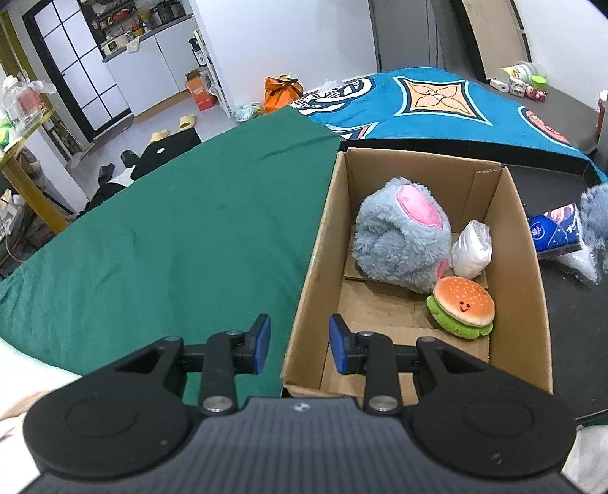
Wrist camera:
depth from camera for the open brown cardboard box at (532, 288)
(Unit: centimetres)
Around 13.8 cm
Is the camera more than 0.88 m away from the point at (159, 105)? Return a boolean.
True
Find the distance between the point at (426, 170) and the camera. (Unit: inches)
Around 8.7 in
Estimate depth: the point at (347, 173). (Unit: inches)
Around 9.7 in
